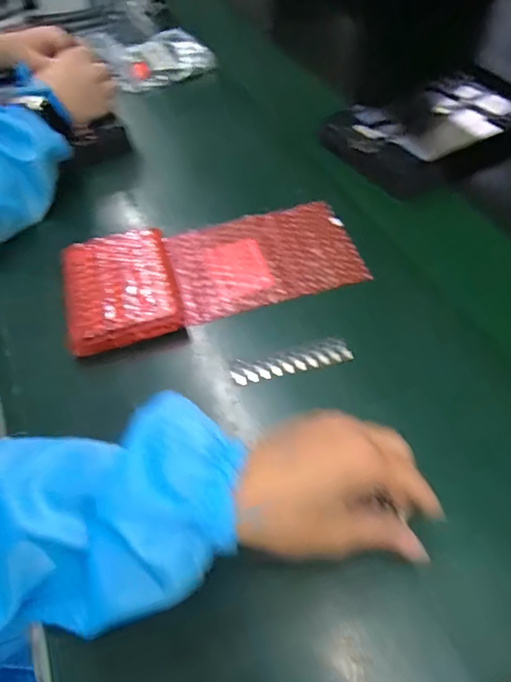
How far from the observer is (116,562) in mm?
239

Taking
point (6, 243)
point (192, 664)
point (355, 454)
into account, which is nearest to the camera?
point (355, 454)

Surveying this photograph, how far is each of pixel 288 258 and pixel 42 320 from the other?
23.3cm

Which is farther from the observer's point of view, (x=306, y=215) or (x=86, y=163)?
(x=86, y=163)

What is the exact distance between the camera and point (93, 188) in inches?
22.04

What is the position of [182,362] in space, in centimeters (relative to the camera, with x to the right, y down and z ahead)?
(-6.1, 1.9, 39.4)

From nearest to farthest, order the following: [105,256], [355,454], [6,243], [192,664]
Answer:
[355,454], [192,664], [105,256], [6,243]

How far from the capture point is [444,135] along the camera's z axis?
0.559 m

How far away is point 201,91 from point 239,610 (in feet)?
2.215

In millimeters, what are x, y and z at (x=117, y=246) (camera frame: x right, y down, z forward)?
(-126, -87, 443)

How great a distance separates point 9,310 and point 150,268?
5.52 inches

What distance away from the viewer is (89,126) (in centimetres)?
55.4

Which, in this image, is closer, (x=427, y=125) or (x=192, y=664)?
(x=192, y=664)

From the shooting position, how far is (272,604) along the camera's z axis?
28.5 cm

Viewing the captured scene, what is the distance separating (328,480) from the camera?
0.769 feet

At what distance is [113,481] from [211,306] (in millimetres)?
209

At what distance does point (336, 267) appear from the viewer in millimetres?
434

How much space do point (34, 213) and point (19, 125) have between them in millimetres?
79

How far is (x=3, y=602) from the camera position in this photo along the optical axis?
262mm

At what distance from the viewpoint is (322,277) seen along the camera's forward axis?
1.408 feet

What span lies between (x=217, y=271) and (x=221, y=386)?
0.125 m

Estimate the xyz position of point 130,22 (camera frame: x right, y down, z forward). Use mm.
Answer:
(-213, -548, 846)

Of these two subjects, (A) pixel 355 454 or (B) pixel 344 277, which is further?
(B) pixel 344 277
